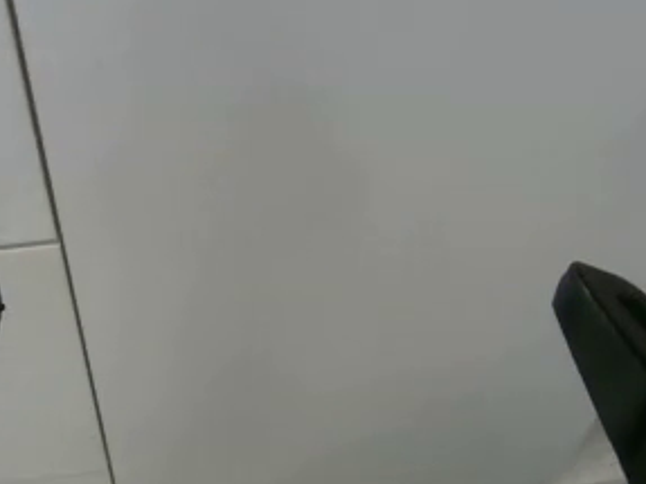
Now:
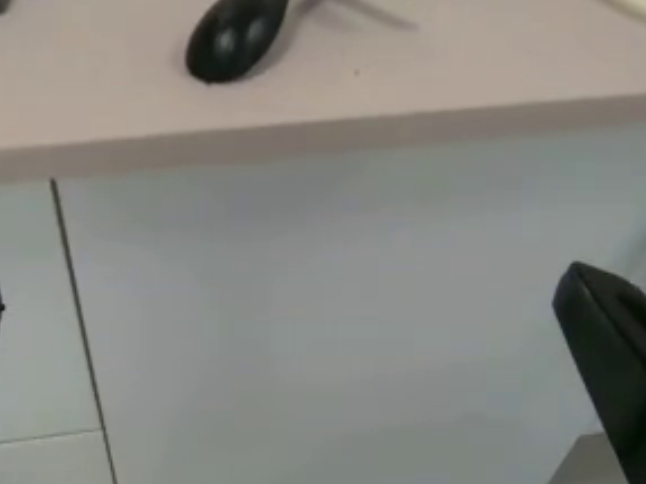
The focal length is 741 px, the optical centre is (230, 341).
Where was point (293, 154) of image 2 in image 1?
out of view
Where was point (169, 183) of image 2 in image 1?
out of view
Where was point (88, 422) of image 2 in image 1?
[43, 220]
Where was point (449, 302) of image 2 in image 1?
[547, 35]
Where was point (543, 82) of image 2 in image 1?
out of view
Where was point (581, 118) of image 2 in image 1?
out of view
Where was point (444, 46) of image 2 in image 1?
out of view
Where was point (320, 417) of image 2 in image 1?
[358, 236]
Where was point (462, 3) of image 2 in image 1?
out of view
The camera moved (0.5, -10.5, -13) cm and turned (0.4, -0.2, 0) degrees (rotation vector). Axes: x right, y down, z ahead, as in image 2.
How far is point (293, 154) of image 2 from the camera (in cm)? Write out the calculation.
In image 1: out of view, so can't triangulate
Depth ≈ 32.3 cm
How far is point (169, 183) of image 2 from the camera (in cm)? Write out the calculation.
In image 1: out of view, so can't triangulate
Depth ≈ 33.9 cm
